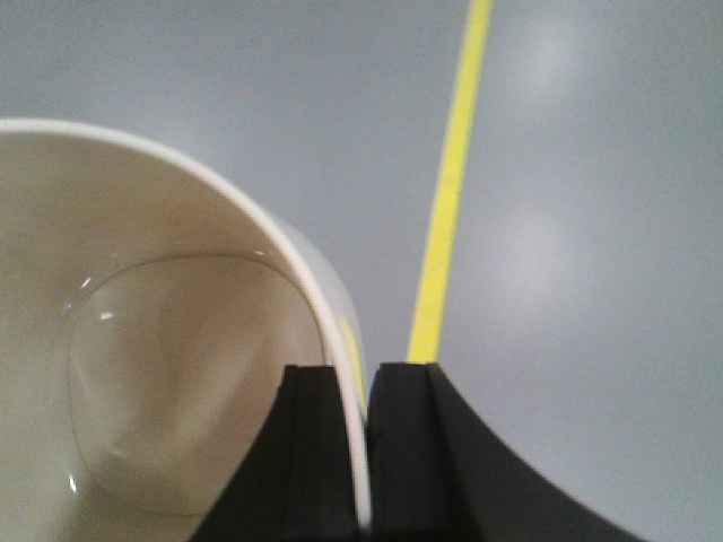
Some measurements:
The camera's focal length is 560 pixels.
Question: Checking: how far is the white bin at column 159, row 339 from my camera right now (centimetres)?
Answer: From the lens, the white bin at column 159, row 339 is about 20.0cm away.

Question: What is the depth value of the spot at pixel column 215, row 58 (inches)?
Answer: The spot at pixel column 215, row 58 lies at roughly 61.6in from the camera.

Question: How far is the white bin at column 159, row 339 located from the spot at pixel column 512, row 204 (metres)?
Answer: Measured point to point, the white bin at column 159, row 339 and the spot at pixel column 512, row 204 are 1.252m apart.

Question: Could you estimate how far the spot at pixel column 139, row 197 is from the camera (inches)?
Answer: The spot at pixel column 139, row 197 appears at a camera distance of 6.2in.

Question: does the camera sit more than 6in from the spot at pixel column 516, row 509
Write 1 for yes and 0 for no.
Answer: 0

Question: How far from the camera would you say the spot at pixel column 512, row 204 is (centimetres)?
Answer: Seen from the camera, the spot at pixel column 512, row 204 lies at a depth of 136.3cm.

